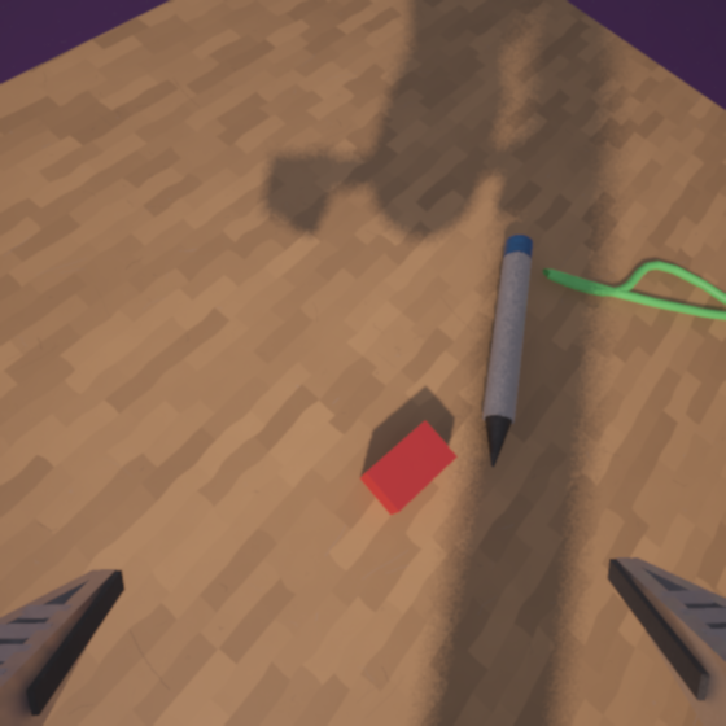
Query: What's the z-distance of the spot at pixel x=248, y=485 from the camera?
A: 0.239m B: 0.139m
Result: A
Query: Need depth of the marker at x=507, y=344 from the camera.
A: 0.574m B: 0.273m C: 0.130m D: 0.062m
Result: B
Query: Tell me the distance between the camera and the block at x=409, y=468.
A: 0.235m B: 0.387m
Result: A
